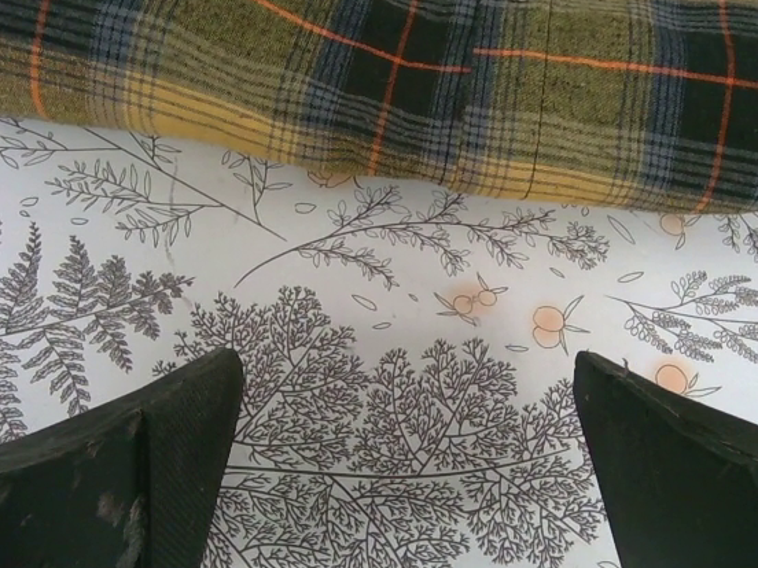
forward gap from the jaw tips along the approach axis to the plaid cloth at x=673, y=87 ... 0.084 m
the plaid cloth lateral offset from the fingertips ... 0.087 m right
